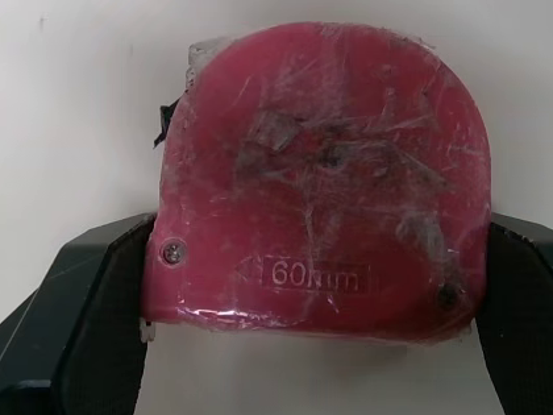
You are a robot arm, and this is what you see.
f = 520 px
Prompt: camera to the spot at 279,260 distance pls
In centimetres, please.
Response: 7.9

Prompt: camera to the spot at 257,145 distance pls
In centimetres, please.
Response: 8.4

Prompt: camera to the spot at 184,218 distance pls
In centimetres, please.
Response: 8.2

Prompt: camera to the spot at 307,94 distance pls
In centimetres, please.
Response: 8.6

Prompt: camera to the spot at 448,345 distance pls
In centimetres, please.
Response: 9.3

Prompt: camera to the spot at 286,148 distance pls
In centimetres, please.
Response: 8.4

